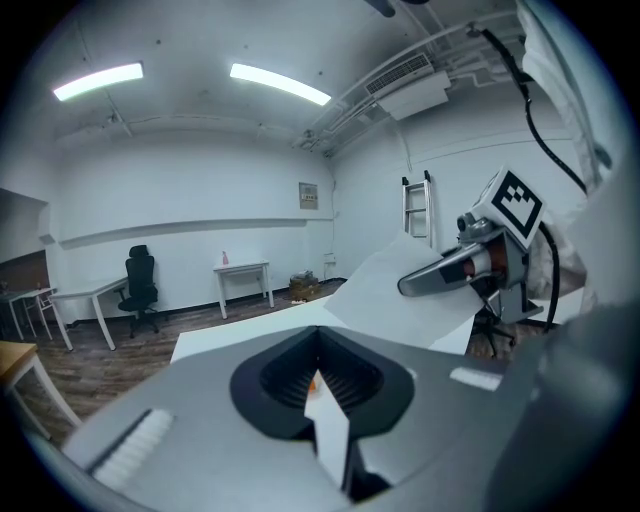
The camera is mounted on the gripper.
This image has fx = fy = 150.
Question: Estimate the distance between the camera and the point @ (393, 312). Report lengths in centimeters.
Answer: 17 centimeters

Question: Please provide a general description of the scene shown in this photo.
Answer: The photo shows a sparsely furnished room with pale walls, a dark wood-look floor and bright ceiling lights, viewed through a wide-angle lens. Several tables, a black office chair and a ladder stand around the room. In the foreground is a grey gripper, with another mechanical device bearing a black-and-white square marker to the right.

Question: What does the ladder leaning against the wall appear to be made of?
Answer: Metal, probably aluminium.

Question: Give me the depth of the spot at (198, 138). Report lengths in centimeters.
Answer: 160 centimeters

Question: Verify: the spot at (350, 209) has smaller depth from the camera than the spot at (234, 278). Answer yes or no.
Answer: No

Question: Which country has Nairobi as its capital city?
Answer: Nairobi is the capital city of Kenya.

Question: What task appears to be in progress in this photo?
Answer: Two gripping devices appear to be handling a large, thin white item that resembles paper or cloth.

